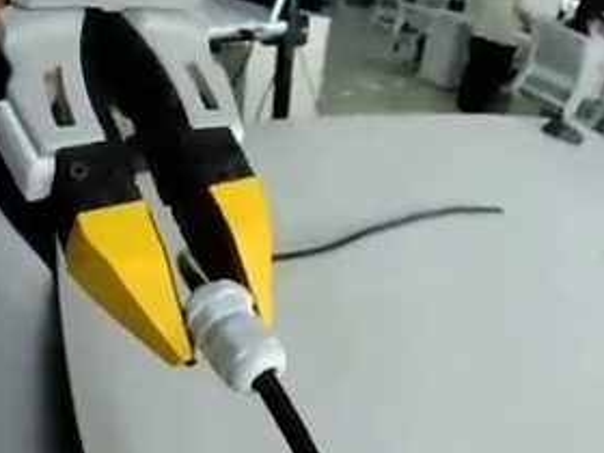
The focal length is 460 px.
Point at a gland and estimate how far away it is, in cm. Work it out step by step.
Location: (223, 328)
Edges: (198, 355), (259, 317)
Span in pixels = sqrt((259 - 198)^2 + (355 - 317)^2) = 72 px
Actual span: about 2.0 cm
Distance from the camera = focal length * actual span / span in pixels = 460 * 2.0 / 72 = 12.8 cm
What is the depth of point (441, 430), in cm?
27.8
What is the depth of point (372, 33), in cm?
441.4
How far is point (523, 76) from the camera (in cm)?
279.0
